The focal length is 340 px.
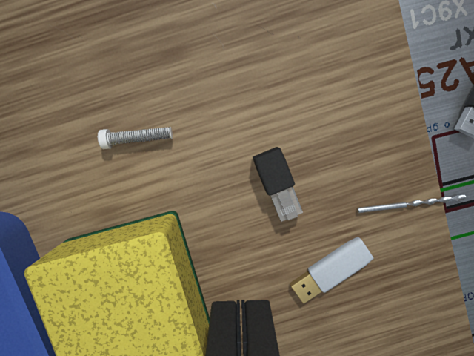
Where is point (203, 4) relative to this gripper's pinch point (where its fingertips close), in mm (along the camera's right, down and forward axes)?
(-17, -141, 20)

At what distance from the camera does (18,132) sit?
16.4 centimetres

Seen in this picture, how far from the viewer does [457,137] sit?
0.173 metres

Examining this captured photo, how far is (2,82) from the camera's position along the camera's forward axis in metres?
0.160

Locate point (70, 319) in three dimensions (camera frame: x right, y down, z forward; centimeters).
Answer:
(-6.9, 5.8, 13.9)

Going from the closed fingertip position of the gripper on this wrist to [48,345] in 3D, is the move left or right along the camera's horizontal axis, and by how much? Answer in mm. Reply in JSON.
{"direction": "left", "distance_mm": 92}

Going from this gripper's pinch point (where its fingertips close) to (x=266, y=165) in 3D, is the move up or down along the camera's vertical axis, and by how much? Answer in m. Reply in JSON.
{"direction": "up", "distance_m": 0.065}

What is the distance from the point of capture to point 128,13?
0.158 m

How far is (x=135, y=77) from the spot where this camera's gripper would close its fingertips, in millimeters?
121

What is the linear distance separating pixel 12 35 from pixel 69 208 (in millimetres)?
85

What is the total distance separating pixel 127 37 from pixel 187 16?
0.030 metres

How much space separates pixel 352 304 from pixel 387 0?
15.6 cm

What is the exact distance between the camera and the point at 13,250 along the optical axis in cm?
15.7

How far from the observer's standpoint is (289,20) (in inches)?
6.32

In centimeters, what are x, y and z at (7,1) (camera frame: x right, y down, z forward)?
(-10.5, -8.1, 15.5)

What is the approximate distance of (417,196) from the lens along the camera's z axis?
0.176 meters

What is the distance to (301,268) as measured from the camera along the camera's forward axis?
0.180 m

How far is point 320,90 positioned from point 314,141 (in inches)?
0.99

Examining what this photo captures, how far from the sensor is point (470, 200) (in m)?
0.178

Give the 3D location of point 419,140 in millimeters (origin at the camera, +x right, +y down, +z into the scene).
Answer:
(93, -19, 172)

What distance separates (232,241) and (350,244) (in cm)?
6.1
